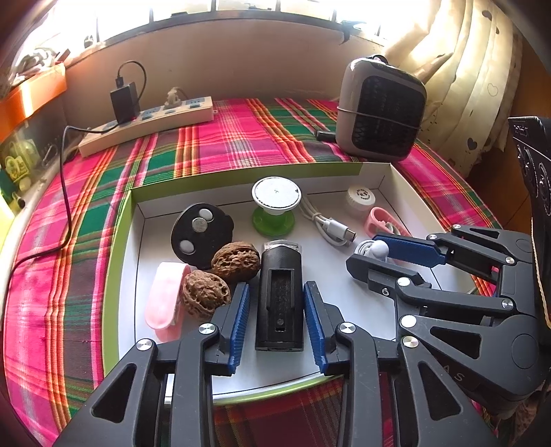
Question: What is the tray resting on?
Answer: It is resting on a table covered with a colourful plaid cloth.

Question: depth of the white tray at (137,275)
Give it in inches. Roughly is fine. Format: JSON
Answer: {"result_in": 5}

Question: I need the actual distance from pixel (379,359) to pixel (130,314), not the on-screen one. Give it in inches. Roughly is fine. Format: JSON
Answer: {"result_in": 5}

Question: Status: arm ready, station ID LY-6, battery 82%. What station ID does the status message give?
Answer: Station ID LY-6

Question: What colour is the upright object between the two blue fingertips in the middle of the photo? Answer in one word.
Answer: Black

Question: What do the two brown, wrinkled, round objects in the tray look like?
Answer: They look like walnuts in their shells.

